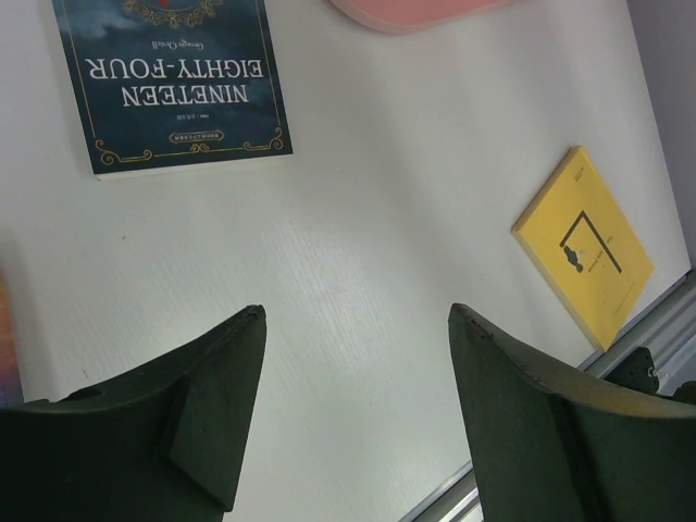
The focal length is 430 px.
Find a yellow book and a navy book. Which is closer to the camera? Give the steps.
Yellow book: pixel (573, 231), depth ≈ 50.7 cm
Navy book: pixel (177, 86), depth ≈ 30.7 cm
Depths: 30.7 < 50.7
Closer to the camera: navy book
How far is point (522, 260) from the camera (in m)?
0.487
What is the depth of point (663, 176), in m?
0.612
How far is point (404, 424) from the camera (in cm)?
41.9
